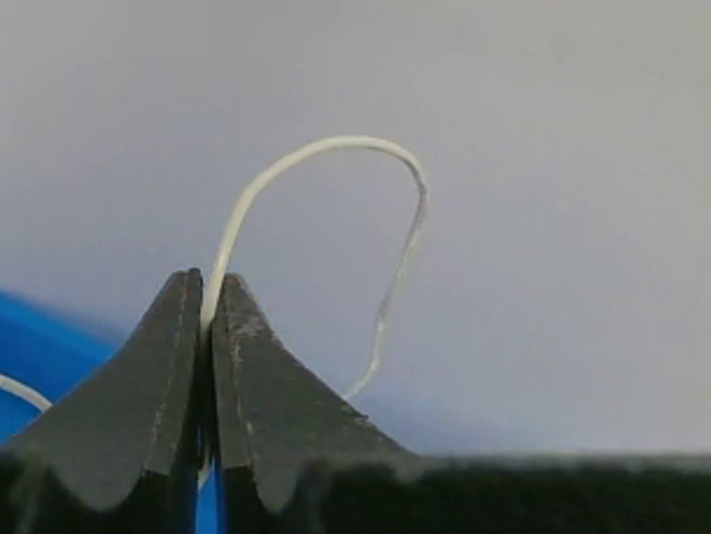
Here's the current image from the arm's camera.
In terms of distance to the camera, between the point at (x=360, y=294) and the point at (x=64, y=15) the larger belongs to the point at (x=360, y=294).
Relative to the camera, the point at (x=546, y=19) sits at a depth of 365 mm.
Between the point at (x=618, y=411) and the point at (x=490, y=218), the one that lies farther from the camera is the point at (x=618, y=411).
In camera coordinates, the point at (x=658, y=162) has a depth of 414 mm.
Going straight from the point at (x=64, y=15) to the point at (x=618, y=411) covers 381 mm.
